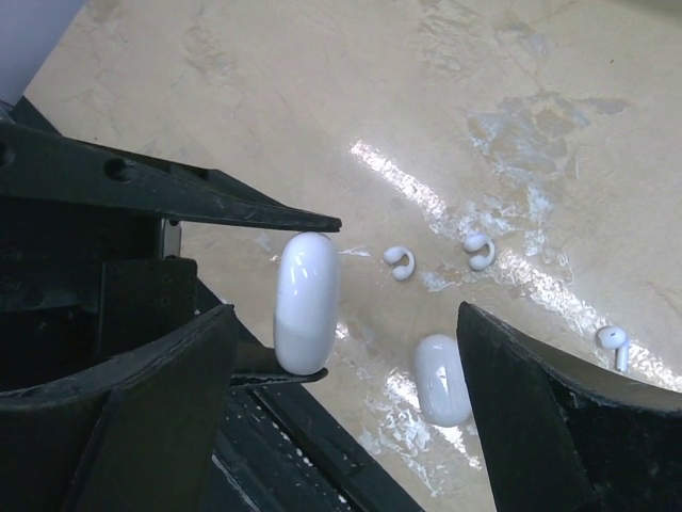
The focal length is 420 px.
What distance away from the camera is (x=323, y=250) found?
0.155m

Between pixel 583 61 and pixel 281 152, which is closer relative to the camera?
pixel 583 61

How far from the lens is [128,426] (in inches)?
2.94

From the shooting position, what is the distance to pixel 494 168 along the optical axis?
337 mm

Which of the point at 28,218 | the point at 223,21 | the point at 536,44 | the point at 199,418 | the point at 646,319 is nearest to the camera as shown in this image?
the point at 199,418

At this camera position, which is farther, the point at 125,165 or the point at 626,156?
the point at 626,156

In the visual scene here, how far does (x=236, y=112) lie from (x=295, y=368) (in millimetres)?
339

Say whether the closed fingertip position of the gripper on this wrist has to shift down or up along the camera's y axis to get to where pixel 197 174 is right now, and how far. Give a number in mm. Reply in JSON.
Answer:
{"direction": "up", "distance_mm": 58}

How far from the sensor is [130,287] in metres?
0.176

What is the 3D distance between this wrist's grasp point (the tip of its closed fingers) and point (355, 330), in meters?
0.209

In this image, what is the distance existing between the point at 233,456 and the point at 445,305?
0.743 ft

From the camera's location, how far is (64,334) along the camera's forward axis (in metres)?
0.165

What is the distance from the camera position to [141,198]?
5.63 inches

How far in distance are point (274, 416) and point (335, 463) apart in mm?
66

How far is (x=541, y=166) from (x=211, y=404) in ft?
0.994

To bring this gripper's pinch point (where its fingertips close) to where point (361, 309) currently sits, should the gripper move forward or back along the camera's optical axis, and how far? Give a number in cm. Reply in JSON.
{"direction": "forward", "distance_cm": 20.5}

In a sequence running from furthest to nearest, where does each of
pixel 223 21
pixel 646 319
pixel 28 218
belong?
pixel 223 21 > pixel 646 319 > pixel 28 218

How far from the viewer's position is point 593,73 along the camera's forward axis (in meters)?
0.323

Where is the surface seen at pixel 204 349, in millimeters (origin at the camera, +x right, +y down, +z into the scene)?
(-39, 23, 113)

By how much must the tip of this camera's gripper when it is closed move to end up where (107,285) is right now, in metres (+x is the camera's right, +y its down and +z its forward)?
(-0.096, -0.009, 0.017)

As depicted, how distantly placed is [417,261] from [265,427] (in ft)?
0.636

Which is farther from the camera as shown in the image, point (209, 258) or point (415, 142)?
point (209, 258)

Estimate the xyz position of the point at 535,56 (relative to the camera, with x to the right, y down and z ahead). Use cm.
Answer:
(15.2, -16.8, 33.9)

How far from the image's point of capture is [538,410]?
0.277ft

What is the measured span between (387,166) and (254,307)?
175mm

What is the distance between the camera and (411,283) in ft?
1.131

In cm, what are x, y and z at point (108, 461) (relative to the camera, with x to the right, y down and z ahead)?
(-4.0, 3.3, 6.8)
